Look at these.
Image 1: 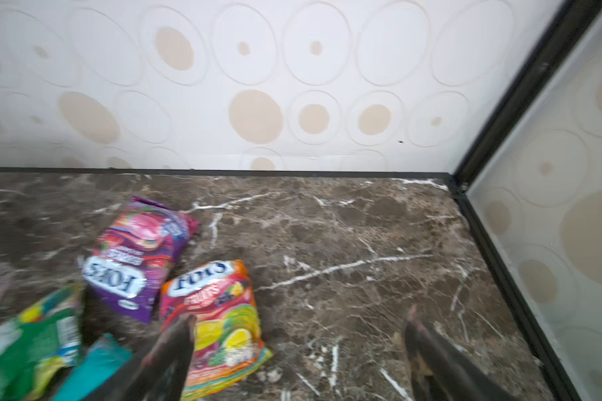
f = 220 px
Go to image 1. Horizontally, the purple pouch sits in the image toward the left.
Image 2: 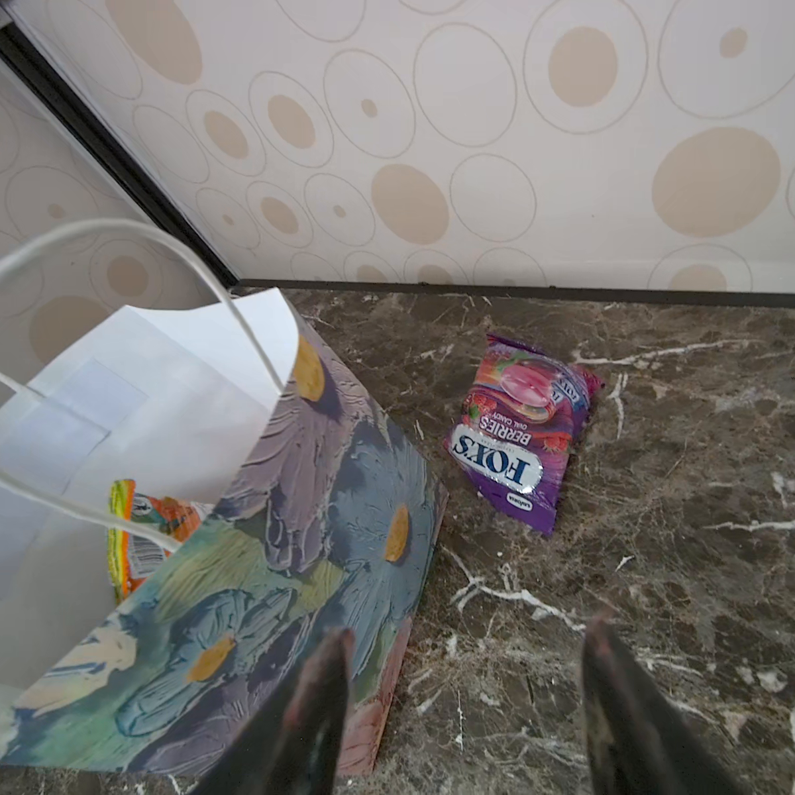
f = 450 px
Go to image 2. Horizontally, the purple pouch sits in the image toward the right.
